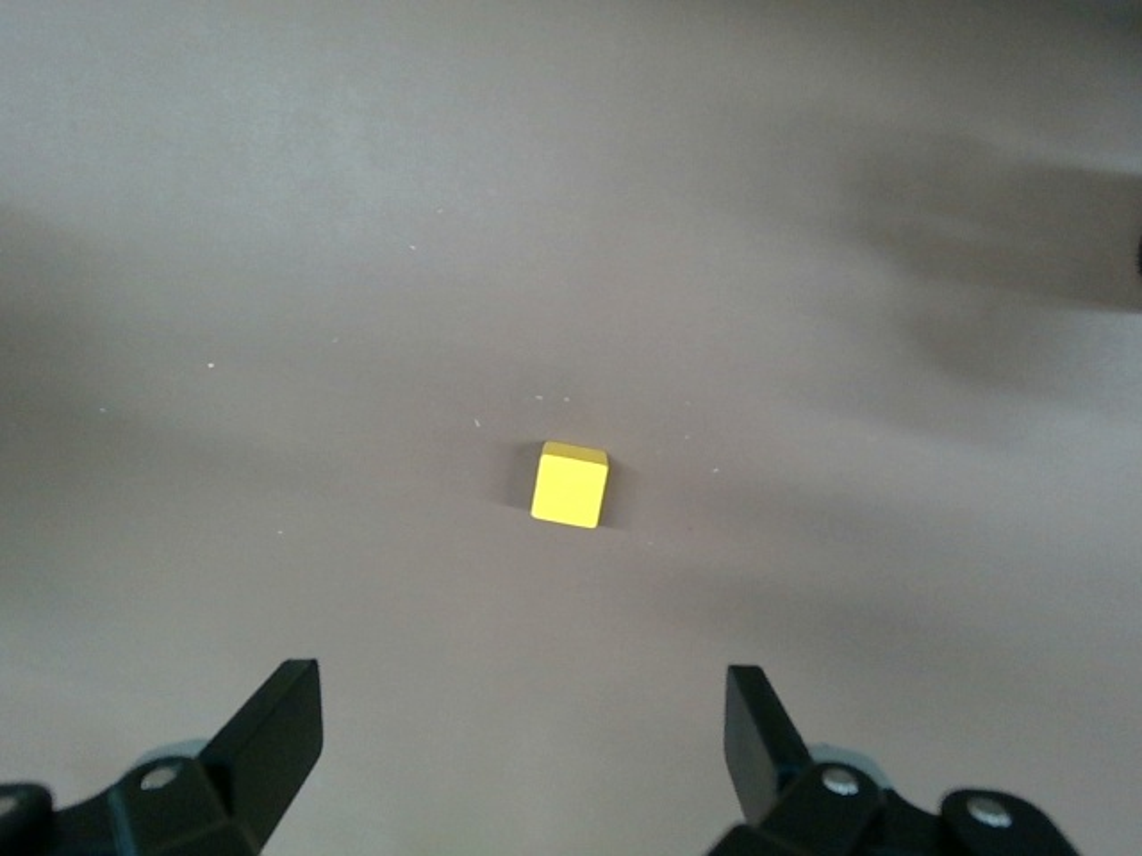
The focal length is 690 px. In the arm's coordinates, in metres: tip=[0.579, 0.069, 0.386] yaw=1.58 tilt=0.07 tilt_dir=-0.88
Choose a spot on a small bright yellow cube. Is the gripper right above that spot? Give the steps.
Small bright yellow cube: at (573, 471)
Going straight down, the gripper lands at: (583, 428)
Gap right in the image ≈ -0.005 m
Gap up in the image ≈ -0.024 m
Image right, in the arm's axes = (cos(yaw), sin(yaw)) = (cos(1.58), sin(1.58)) = (-0.009, 1.000)
Image up, in the arm's axes = (-sin(yaw), cos(yaw)) = (-1.000, -0.009)
Move = gap right * image right + gap up * image up = -0.005 * (-0.009, 1.000) + (-0.024) * (-1.000, -0.009) = (0.024, -0.005) m
New position = tip + move = (0.579, 0.069) + (0.024, -0.005) = (0.603, 0.064) m
Length of the move = sqrt(0.024^2 + (-0.005)^2) = 0.025 m
Lined up (within 0.02 m)? 0.025 >= 0.02, so no
